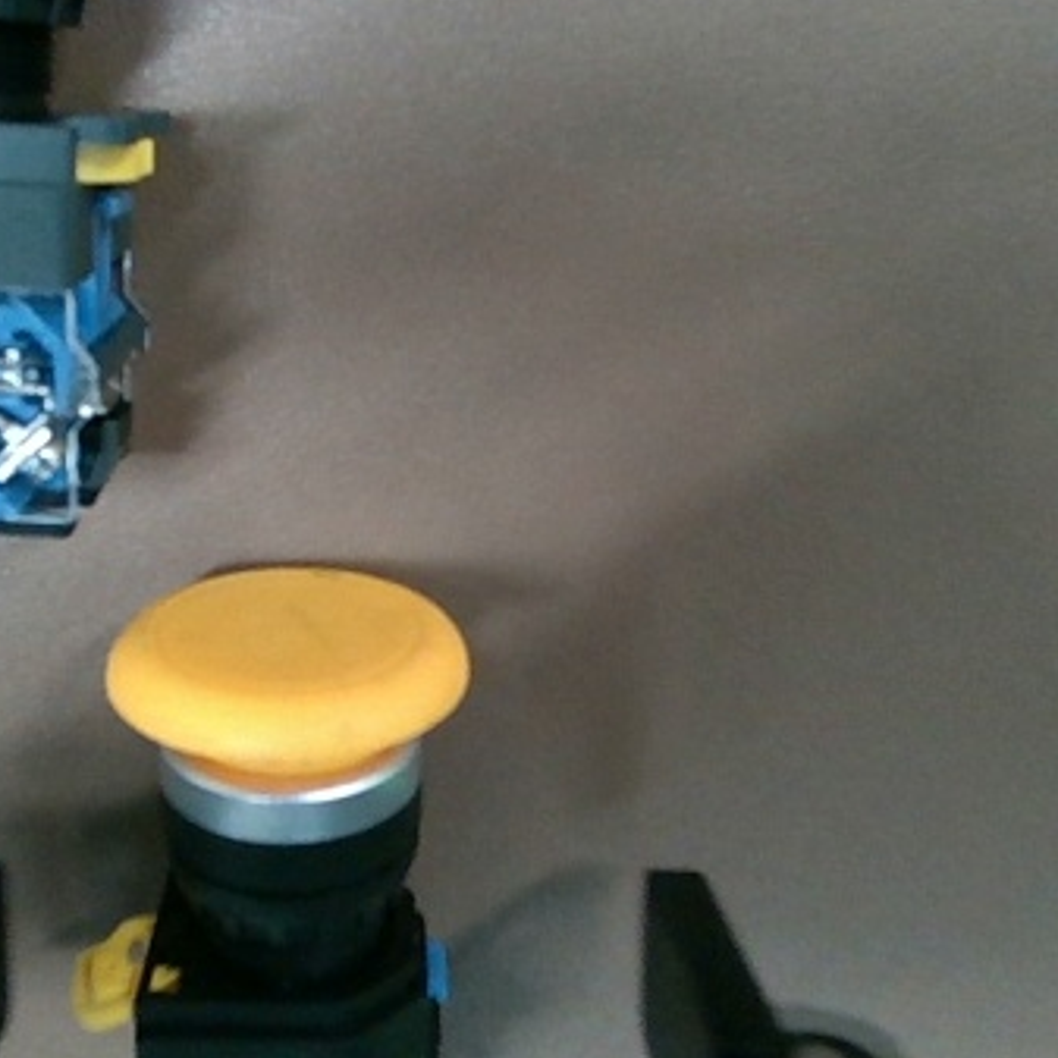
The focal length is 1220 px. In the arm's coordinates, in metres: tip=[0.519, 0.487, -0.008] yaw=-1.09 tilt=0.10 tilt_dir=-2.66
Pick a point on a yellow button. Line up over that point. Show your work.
Yellow button: at (284, 868)
Spot straight below the gripper: (336, 905)
Offset right in the picture ≈ -0.002 m
Offset up in the picture ≈ 0.026 m
Picture right, in the arm's axes = (cos(yaw), sin(yaw)) = (cos(-1.09), sin(-1.09)) = (0.462, -0.887)
Picture up, in the arm's axes = (-sin(yaw), cos(yaw)) = (0.887, 0.462)
Move = offset right × picture right + offset up × picture up = -0.002 × (0.462, -0.887) + 0.026 × (0.887, 0.462) = (0.022, 0.014) m
Target = tip + move = (0.519, 0.487) + (0.022, 0.014) = (0.541, 0.501) m
Distance to move = √(0.022² + 0.014²) = 0.026 m
Already lined up (within 0.02 m)? 0.026 ≥ 0.02, so no
